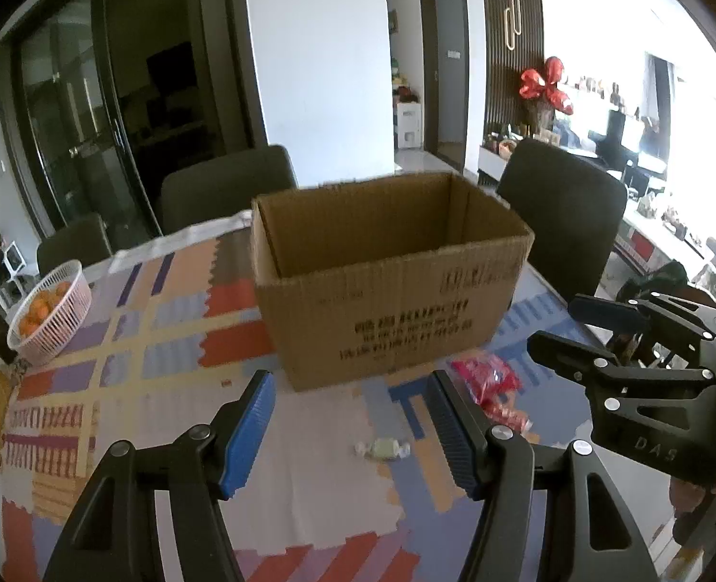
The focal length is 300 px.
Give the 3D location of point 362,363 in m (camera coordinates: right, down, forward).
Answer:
(0.004, 0.069, 0.274)

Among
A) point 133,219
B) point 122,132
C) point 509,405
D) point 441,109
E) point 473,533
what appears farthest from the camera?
point 441,109

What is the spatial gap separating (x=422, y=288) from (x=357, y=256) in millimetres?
158

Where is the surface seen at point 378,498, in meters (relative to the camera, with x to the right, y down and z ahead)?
(0.019, 0.176, 0.205)

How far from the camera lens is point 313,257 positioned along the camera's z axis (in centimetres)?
34.9

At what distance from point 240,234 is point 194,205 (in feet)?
0.83

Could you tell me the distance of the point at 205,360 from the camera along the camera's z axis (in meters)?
0.32

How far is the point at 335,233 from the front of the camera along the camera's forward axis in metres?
0.33

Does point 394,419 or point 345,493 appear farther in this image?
point 394,419

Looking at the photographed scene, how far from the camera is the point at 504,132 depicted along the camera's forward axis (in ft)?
6.57

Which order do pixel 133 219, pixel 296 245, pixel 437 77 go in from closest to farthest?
pixel 296 245 → pixel 133 219 → pixel 437 77

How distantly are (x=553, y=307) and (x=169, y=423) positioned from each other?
0.51 metres

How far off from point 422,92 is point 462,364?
357.7cm

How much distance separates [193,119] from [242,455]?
1.69m

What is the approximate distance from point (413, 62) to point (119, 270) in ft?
12.24

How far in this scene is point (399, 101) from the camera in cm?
299.4

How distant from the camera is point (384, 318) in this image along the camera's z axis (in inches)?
9.23

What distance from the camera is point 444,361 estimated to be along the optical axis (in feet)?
1.00

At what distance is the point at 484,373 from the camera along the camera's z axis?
25.7cm

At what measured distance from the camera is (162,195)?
2.062 feet

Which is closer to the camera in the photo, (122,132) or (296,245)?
(296,245)

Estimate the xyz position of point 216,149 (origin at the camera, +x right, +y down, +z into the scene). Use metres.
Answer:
(-0.765, -0.779, 1.336)

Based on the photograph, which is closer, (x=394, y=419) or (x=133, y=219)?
(x=394, y=419)
